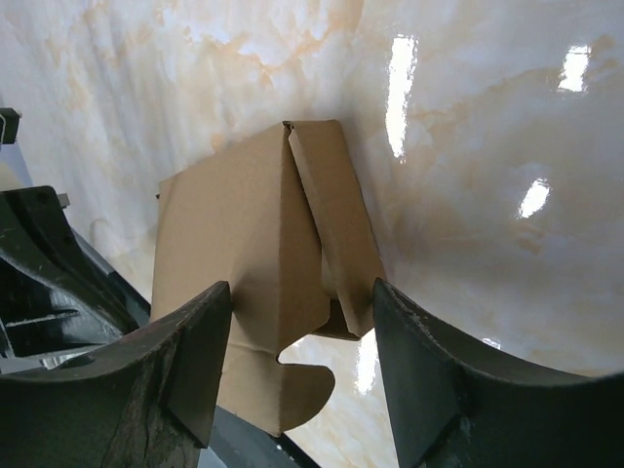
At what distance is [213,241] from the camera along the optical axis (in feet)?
0.568

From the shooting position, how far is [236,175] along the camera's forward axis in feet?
0.524

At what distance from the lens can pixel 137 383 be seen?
0.066 m

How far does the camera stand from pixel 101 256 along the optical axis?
49.0 cm

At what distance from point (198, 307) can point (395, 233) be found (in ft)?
0.264

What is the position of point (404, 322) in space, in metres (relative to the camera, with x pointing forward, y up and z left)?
(0.104, -0.023, -0.025)

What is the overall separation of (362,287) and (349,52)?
0.281ft

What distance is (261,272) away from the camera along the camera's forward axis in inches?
5.47

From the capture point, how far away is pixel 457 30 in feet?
0.361

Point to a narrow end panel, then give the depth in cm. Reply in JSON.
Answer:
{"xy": [336, 234], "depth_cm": 13.8}

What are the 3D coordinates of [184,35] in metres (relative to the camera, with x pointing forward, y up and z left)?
(0.202, 0.108, 0.068)

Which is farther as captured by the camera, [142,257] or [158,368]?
[142,257]

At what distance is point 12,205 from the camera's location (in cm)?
22.8

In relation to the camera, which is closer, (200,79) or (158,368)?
(158,368)

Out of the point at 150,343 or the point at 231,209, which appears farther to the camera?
the point at 231,209

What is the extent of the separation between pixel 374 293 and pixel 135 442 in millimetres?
98

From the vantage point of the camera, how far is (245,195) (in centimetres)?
15.3

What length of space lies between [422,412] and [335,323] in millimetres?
60
